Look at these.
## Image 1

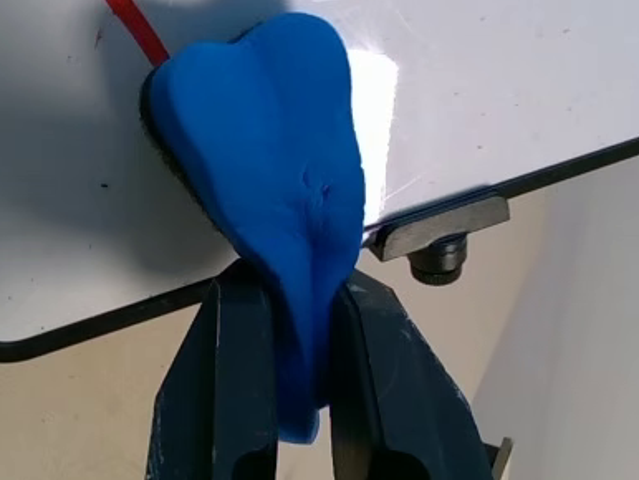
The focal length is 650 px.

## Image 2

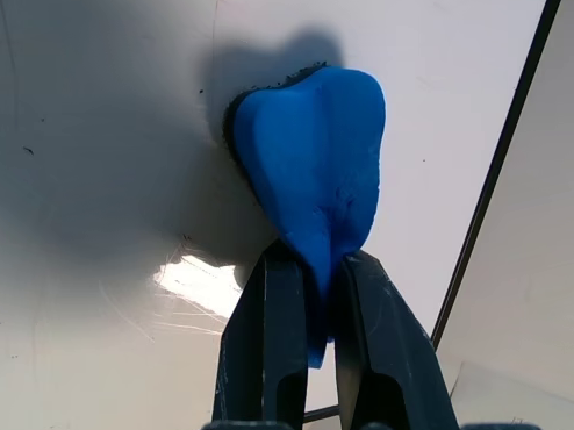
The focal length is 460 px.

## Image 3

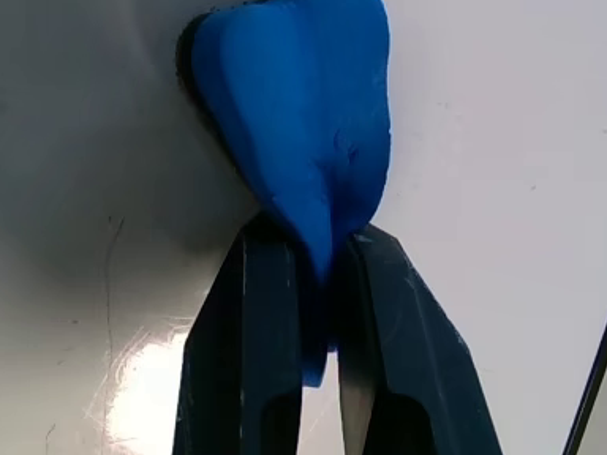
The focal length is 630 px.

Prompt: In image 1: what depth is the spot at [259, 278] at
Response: 11 centimetres

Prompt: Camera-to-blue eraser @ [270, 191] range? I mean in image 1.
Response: 10 centimetres

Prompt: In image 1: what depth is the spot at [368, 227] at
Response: 13 centimetres

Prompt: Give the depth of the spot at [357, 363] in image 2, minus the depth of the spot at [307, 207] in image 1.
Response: -2 centimetres

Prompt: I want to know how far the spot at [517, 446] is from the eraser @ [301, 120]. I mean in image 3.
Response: 14 centimetres

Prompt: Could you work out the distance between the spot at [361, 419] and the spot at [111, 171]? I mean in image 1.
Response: 6 centimetres

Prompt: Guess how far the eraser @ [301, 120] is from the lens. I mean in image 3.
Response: 10 centimetres

